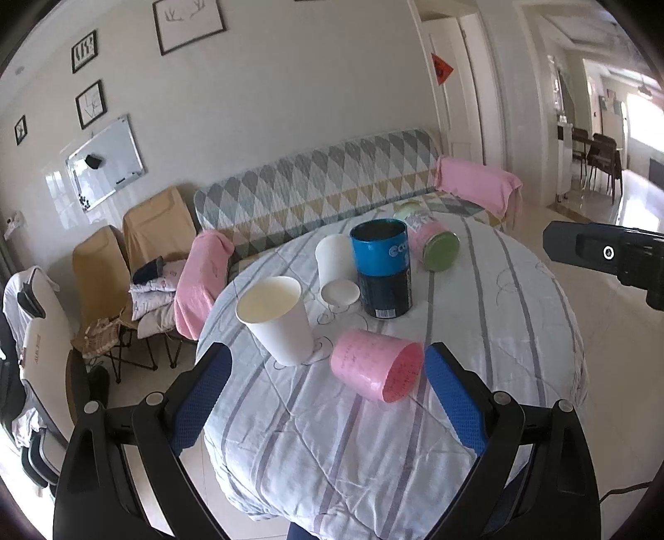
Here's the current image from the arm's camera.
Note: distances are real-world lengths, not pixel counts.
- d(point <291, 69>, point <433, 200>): 1190 millimeters
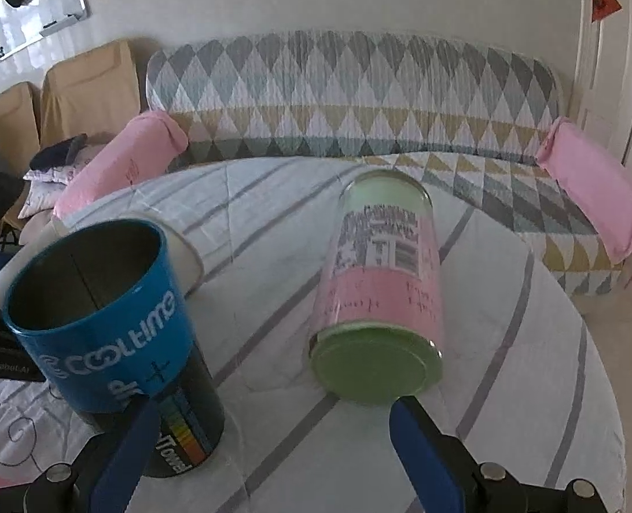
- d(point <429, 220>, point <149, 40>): 1443 millimeters
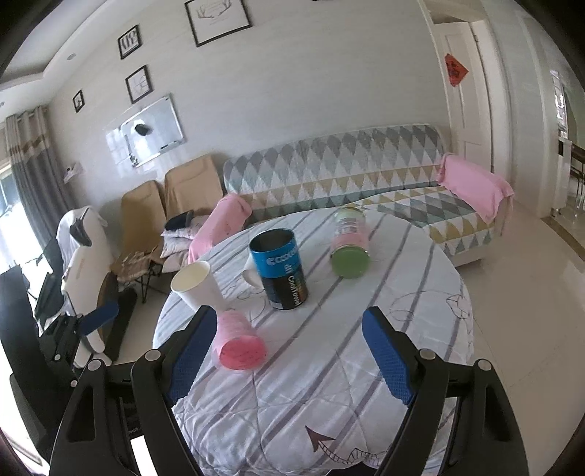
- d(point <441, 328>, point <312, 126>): 1507 millimeters
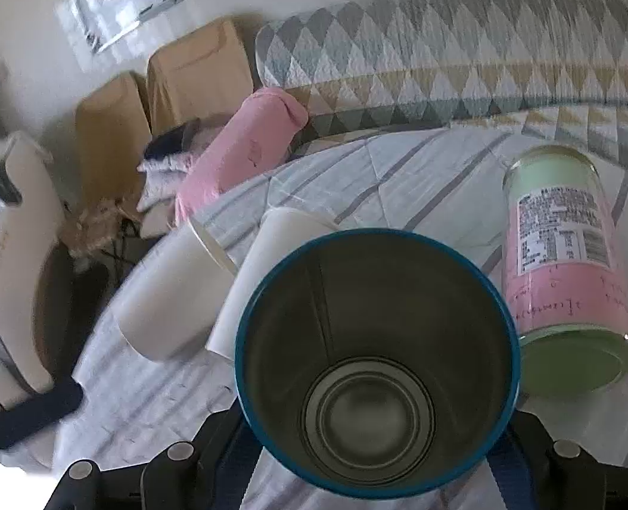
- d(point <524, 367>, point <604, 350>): 37 millimeters
